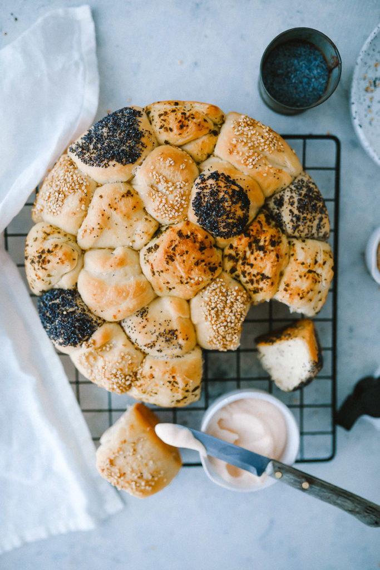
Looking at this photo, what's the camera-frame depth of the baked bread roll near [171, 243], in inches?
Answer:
15.8
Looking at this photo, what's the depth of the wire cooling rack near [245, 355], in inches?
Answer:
20.2
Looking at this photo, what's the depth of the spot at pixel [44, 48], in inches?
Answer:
18.4
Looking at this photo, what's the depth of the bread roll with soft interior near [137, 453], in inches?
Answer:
18.0
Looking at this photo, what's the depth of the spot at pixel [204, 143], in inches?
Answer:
16.3
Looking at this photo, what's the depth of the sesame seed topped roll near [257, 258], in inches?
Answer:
16.2
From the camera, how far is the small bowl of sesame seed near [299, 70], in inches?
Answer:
18.6
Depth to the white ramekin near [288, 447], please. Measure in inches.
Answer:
18.5
